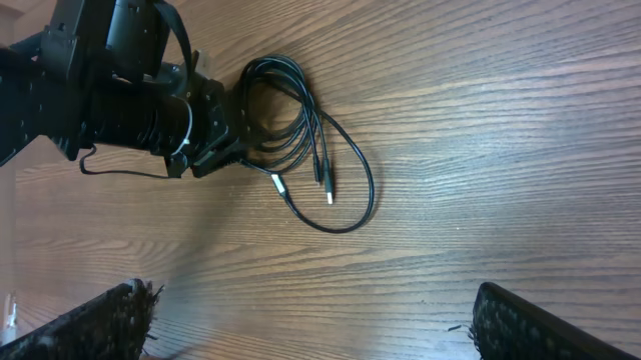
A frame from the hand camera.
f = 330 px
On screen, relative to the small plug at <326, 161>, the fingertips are lower.
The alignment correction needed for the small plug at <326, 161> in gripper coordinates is 0.8 cm right and 6.7 cm down.
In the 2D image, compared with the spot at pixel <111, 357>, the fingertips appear higher.
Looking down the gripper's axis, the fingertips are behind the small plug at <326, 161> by 28.0 cm.
